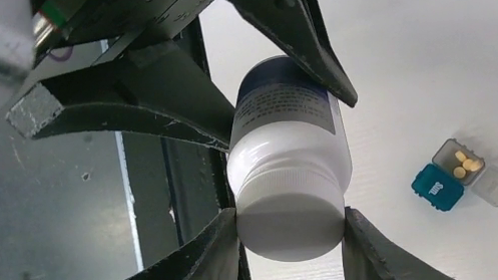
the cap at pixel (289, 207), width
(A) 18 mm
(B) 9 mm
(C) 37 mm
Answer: C
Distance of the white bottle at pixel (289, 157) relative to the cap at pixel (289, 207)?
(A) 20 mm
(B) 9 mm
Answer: A
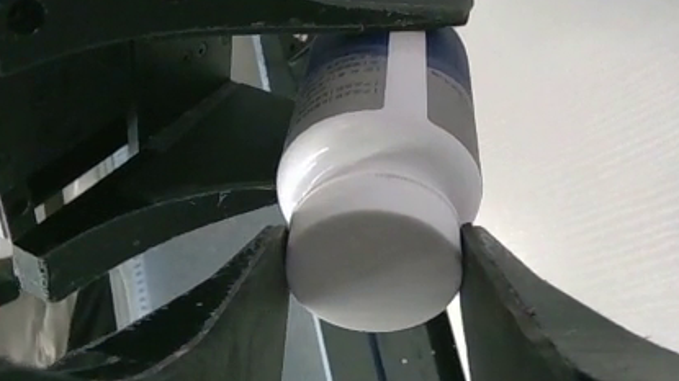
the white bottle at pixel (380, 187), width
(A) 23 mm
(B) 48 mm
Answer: B
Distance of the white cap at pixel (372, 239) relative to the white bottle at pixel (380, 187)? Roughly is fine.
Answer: 11 mm
